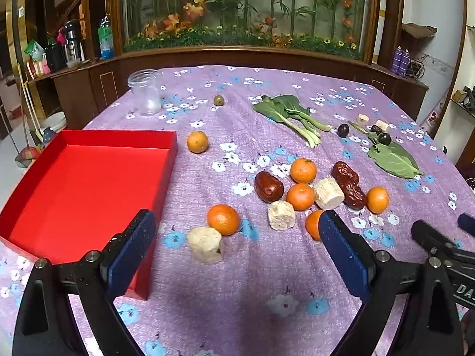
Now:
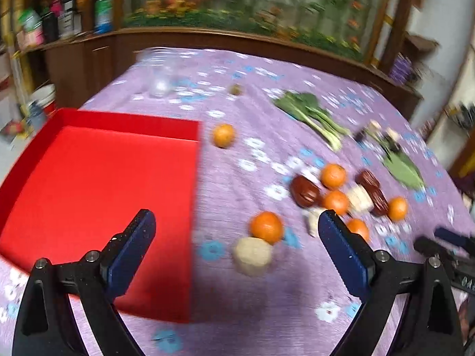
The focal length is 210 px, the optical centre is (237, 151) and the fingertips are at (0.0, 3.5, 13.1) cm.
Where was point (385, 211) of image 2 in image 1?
[360, 201]
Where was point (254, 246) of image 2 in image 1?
[203, 234]
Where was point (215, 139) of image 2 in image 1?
[188, 146]
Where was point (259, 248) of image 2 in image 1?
[208, 235]
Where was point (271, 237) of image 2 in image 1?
[224, 227]
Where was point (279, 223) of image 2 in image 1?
[236, 215]
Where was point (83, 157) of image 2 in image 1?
[79, 169]
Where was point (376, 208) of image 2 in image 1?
[348, 199]
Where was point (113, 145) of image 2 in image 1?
[103, 158]
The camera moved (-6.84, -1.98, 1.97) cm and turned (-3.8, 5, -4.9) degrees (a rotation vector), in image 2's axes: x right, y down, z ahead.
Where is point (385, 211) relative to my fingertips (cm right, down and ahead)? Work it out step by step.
Same point in image 1: (360, 201)
Lens distortion: too large to triangulate
Depth by eye ≈ 21.9 cm
Right of the camera ≈ 19.5 cm
Down from the camera ≈ 7.9 cm
From the fingertips = (right, down, depth) - fingertips = (19.5, 7.9, 21.9) - (0.0, 3.5, 13.1) = (19.5, 4.4, 8.8) cm
Is that point where the fingertips would close? no
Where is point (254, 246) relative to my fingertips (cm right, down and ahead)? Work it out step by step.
Same point in image 1: (203, 234)
Lens distortion: small
With the camera's turn undone = (203, 234) rotated by (3.8, -5, 4.9) degrees = (179, 216)
Parallax in x = 179 - 254 = -75 px
Pixels from centre = 179 - 237 = -58 px
Depth = (focal length * move right - pixels from centre * move ahead) / parallax = (210 * (-6.84) - (-58) * 1.97) / (-75) = (-1436.4 - (-114.26)) / (-75) = -1322.14 / (-75) = 17.6 cm
Right of the camera ≈ 1.5 cm
Down from the camera ≈ 8.6 cm
From the fingertips = (right, down, depth) - fingertips = (1.5, 8.6, 17.6) - (0.0, 3.5, 13.1) = (1.5, 5.1, 4.5) cm
Is that point where the fingertips would close? no
